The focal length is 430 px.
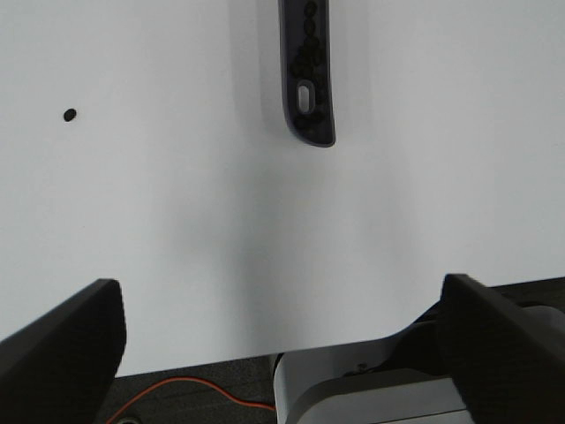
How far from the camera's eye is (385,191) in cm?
28.0

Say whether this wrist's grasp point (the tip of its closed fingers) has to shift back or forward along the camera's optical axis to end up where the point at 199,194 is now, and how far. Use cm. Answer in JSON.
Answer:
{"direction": "forward", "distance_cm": 14.9}

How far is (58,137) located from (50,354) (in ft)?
0.677

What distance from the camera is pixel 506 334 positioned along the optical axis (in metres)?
0.091

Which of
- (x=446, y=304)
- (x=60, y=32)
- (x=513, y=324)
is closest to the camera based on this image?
(x=513, y=324)

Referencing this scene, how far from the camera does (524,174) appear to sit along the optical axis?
0.287 m

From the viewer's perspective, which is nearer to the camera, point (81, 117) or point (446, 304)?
point (446, 304)

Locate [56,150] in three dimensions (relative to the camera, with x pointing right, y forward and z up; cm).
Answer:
(-13.3, 26.0, 2.5)

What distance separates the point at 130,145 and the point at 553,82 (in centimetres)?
27.2

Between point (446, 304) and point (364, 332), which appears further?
point (364, 332)

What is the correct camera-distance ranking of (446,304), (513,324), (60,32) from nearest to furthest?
(513,324) → (446,304) → (60,32)

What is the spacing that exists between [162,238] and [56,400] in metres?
0.185

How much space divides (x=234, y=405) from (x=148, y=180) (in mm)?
907

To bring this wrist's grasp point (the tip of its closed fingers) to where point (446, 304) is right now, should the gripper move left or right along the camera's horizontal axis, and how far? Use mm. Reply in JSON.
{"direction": "right", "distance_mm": 44}

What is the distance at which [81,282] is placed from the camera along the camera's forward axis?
26.6 centimetres

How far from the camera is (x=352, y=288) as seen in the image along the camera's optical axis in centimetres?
28.1

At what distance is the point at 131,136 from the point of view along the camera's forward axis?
26.4cm

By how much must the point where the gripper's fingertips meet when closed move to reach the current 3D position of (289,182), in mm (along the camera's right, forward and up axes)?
(5, 153, 38)

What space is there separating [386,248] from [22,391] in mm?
235

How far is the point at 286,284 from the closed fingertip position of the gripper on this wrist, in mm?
159

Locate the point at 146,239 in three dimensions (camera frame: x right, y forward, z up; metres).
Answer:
(-0.082, 0.268, -0.029)

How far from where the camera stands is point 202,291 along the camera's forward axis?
0.273m

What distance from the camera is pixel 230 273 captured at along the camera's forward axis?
0.274m

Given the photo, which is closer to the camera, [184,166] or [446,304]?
[446,304]

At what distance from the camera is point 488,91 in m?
0.282

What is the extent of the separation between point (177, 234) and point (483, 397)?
203mm

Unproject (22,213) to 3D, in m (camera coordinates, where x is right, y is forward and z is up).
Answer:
(-0.153, 0.261, -0.012)
